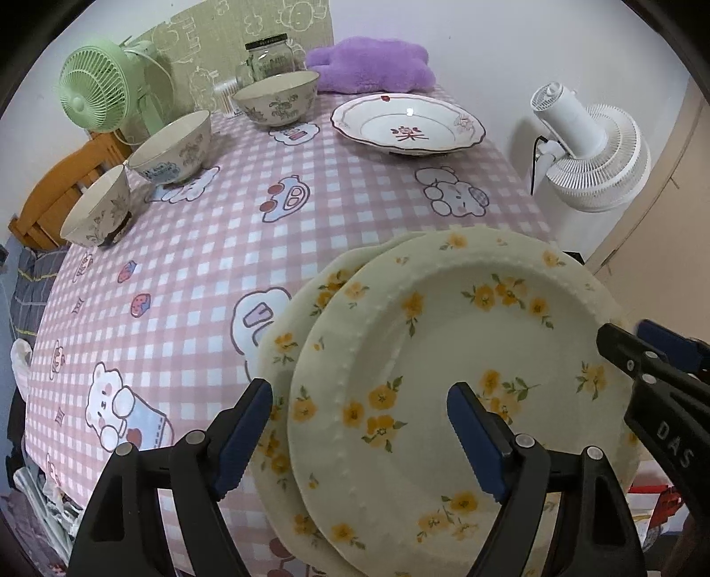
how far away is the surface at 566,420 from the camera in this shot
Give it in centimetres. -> I'd estimate 10.7 centimetres.
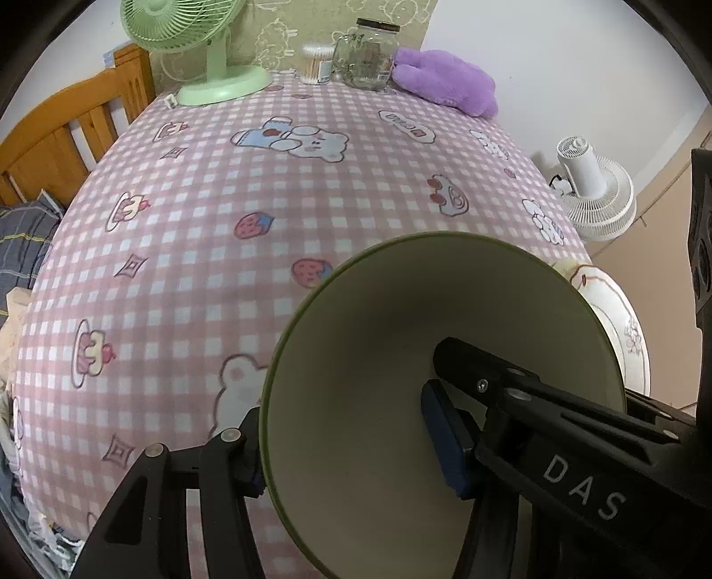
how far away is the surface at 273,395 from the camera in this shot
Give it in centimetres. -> I'd estimate 6.7 centimetres.
